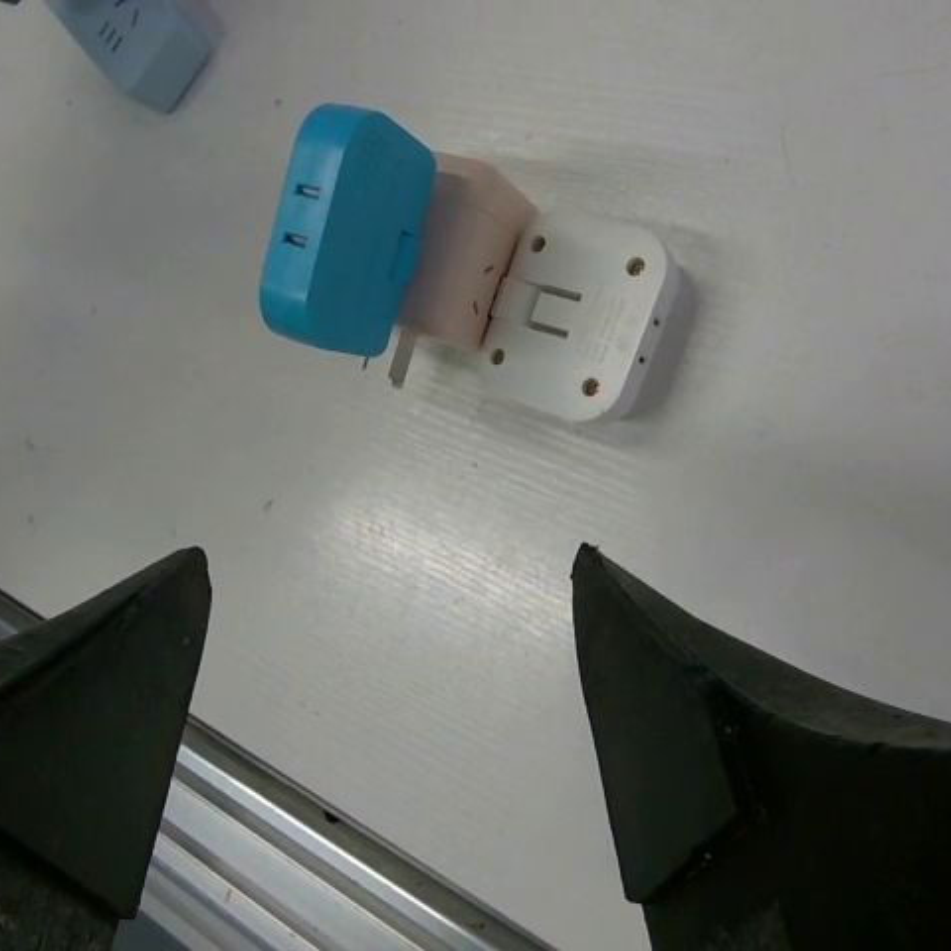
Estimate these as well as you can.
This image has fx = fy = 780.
**Which fits the blank to make this false, farther from or closer to: 'the blue adapter located at <343, 252> is ___ the camera than the light blue charger plug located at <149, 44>'?**
Farther from

**To slide the light blue charger plug away from the centre of the photo, which side of it should I push, left or right?**
Right

**Which arrow key, right or left, moves a cursor on this image from the white adapter located at <585, 298> toward the blue adapter located at <343, 252>?**
Left

**Which way would a fan aimed from the light blue charger plug at the blue adapter located at <343, 252> push the air, left or right as seen by the camera?**
Right

**Starting at the camera, which would the arm touch after the shorter straight move, the light blue charger plug or the blue adapter located at <343, 252>?**
The blue adapter

**In pixel coordinates with the origin at the top-left and y increasing downward, which has the smaller y value: the blue adapter located at <343, 252> or the light blue charger plug?**
The light blue charger plug

